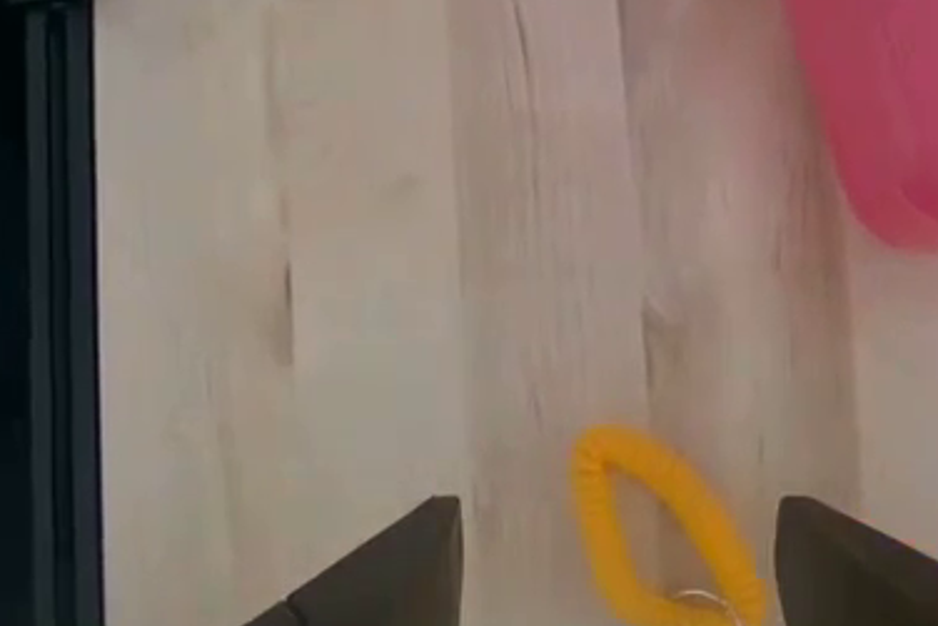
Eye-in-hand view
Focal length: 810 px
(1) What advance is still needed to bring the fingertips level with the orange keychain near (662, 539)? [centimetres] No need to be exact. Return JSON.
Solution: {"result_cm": 8}
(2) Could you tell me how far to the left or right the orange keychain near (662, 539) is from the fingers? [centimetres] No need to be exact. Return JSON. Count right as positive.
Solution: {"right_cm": 2}
